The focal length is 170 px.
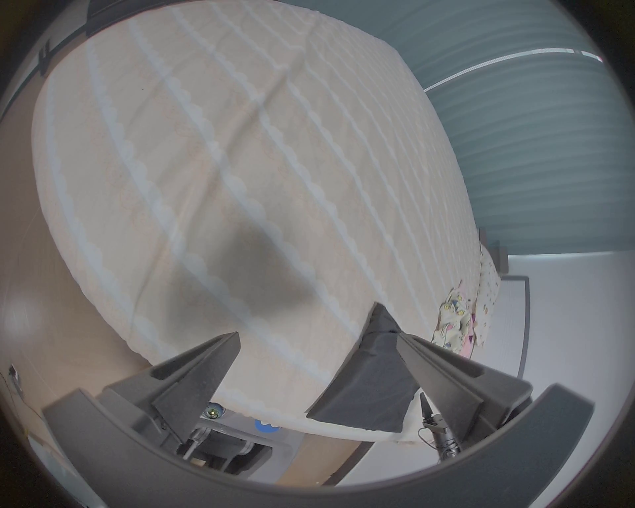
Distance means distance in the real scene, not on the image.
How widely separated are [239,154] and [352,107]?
238mm

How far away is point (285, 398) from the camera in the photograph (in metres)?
0.166

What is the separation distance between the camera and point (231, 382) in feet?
0.449

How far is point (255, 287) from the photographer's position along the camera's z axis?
0.521 ft

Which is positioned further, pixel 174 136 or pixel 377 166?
pixel 377 166

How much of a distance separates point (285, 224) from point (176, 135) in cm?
14.3

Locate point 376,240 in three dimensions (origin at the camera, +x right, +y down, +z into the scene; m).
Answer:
(0.096, -0.021, 0.263)

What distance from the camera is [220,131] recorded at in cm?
13.7

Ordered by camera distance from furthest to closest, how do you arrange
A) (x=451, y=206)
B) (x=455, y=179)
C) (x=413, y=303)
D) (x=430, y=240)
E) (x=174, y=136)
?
1. (x=455, y=179)
2. (x=451, y=206)
3. (x=430, y=240)
4. (x=413, y=303)
5. (x=174, y=136)

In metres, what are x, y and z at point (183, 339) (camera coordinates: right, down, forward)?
(-0.116, 0.075, 0.118)

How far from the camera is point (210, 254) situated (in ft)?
0.449

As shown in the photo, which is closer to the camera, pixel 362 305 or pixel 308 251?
pixel 308 251

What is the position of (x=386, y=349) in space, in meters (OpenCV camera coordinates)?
(0.110, 0.150, 0.236)

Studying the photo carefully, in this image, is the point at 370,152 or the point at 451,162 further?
the point at 451,162

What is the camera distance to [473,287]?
810 millimetres

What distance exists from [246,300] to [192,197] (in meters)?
0.106

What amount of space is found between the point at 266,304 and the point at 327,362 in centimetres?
11.9

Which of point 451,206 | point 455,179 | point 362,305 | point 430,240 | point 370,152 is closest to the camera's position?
point 362,305

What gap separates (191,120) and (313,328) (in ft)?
0.859

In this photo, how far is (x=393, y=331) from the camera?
0.248m

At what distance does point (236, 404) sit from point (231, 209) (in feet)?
0.673

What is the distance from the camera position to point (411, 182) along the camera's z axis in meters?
0.348

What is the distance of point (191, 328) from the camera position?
0.123 metres
